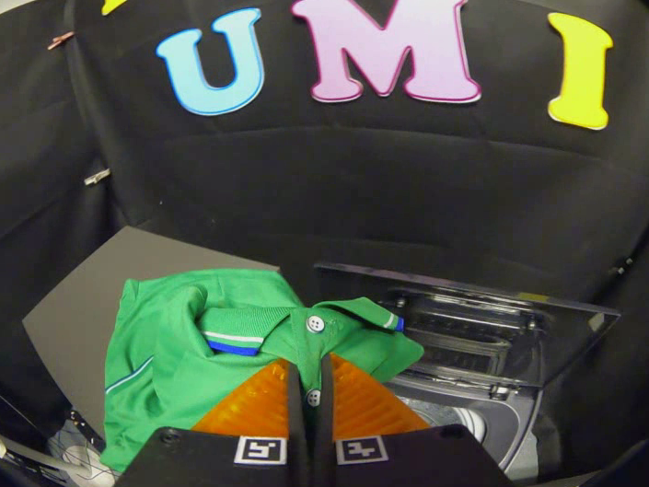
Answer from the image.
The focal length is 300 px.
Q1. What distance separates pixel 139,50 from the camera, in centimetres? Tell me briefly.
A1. The estimated depth of pixel 139,50 from the camera is 57.0 cm.

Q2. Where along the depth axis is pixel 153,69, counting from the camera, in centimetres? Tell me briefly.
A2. From the viewpoint of this photo, pixel 153,69 is 62.0 cm away.

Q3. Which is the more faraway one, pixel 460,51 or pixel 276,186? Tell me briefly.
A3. Comparing pixel 276,186 and pixel 460,51, the more distant object is pixel 276,186.

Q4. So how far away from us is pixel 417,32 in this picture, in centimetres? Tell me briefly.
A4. The camera sees pixel 417,32 at a depth of 41.4 cm.

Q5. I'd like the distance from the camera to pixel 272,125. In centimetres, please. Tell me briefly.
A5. The estimated depth of pixel 272,125 from the camera is 67.8 cm.

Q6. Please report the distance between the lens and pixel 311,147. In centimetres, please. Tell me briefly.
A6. The range from the camera to pixel 311,147 is 69.2 cm.

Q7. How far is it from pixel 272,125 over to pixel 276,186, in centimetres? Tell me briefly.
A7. Pixel 272,125 and pixel 276,186 sit about 20.2 cm from each other.

